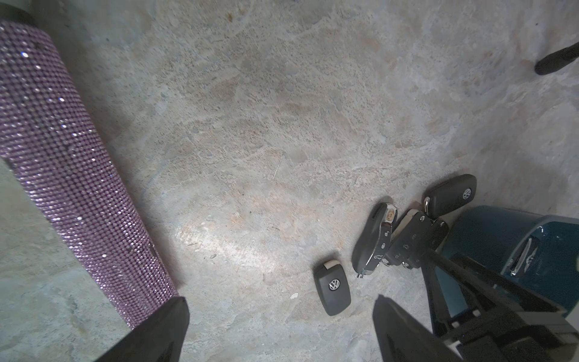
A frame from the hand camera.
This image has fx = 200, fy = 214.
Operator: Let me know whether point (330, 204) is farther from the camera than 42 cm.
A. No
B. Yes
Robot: A.
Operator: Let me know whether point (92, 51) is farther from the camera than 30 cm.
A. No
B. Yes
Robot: A.
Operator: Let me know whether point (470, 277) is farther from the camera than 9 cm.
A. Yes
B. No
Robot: A.
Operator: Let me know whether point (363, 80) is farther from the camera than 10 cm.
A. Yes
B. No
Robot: A.
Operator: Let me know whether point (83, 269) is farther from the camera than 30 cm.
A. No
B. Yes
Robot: A.
